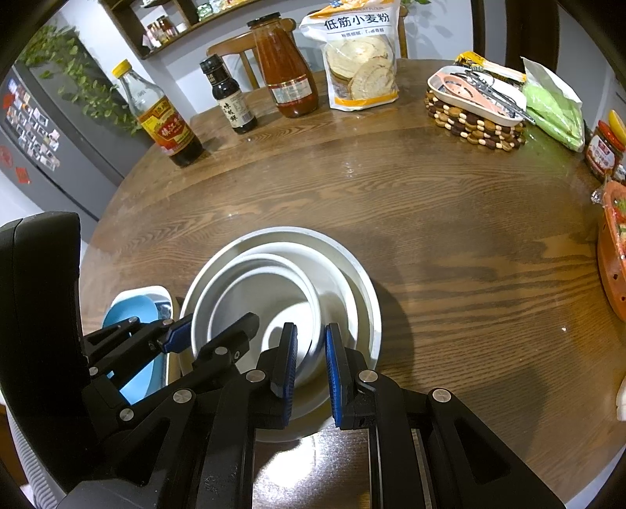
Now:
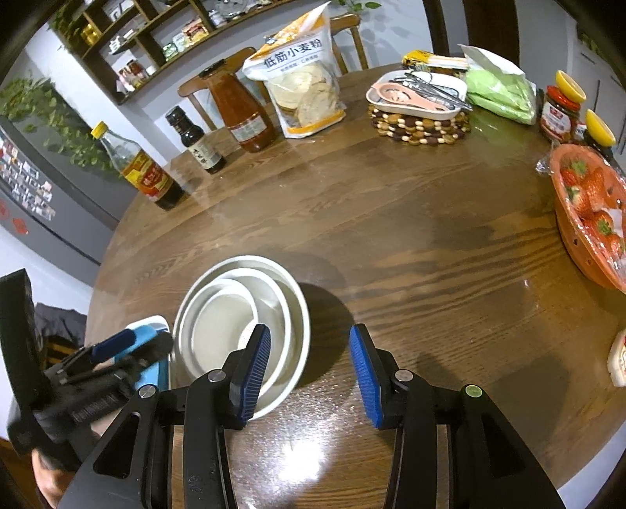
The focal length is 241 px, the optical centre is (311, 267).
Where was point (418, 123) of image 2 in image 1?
[479, 123]
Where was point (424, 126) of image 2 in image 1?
[485, 127]
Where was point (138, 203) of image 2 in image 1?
[149, 159]
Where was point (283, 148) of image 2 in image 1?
[327, 119]
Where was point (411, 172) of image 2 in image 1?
[470, 170]
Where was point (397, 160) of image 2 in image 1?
[454, 154]
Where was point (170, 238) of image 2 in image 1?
[182, 198]
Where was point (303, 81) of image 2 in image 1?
[364, 51]
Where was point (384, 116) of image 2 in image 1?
[445, 106]
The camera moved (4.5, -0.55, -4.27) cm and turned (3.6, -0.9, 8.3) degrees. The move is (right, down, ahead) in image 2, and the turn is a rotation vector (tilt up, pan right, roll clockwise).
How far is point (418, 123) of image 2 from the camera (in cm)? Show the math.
In image 1: (479, 123)
Lens distortion: too large to triangulate
Depth ≈ 26.2 cm
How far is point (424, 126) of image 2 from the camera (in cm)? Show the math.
In image 1: (485, 127)
Lens distortion: too large to triangulate
Depth ≈ 26.0 cm
